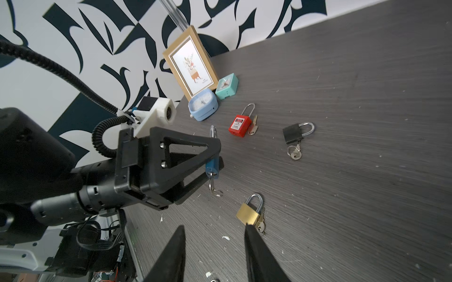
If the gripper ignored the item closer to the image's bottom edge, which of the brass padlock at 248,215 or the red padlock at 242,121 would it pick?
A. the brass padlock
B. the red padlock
B.
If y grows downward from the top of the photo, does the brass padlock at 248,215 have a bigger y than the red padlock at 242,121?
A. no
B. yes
B.
